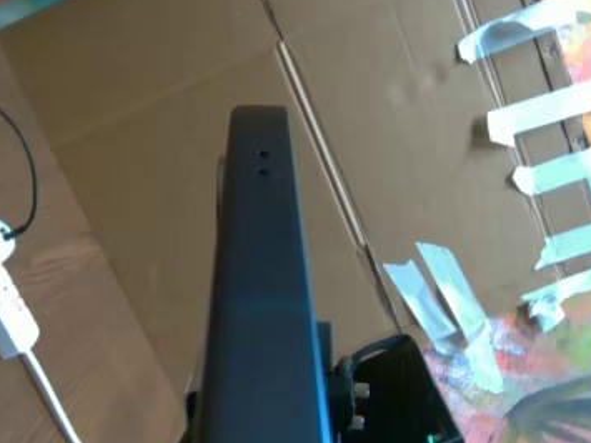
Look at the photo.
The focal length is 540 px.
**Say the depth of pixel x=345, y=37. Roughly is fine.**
The distance from the camera to pixel x=345, y=37 is 925mm.

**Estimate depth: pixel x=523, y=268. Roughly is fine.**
From the lens, pixel x=523, y=268 is about 1008mm away.

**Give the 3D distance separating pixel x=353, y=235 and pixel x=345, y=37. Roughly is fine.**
The estimated distance from pixel x=345, y=37 to pixel x=353, y=235 is 341mm.

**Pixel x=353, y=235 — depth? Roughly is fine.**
The z-distance from the camera to pixel x=353, y=235 is 985mm.

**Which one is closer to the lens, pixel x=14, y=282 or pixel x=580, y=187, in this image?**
Of pixel x=14, y=282 and pixel x=580, y=187, the camera is closer to pixel x=14, y=282.

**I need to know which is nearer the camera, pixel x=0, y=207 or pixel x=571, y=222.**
Weighing pixel x=0, y=207 against pixel x=571, y=222 for camera distance, the nearer is pixel x=0, y=207.

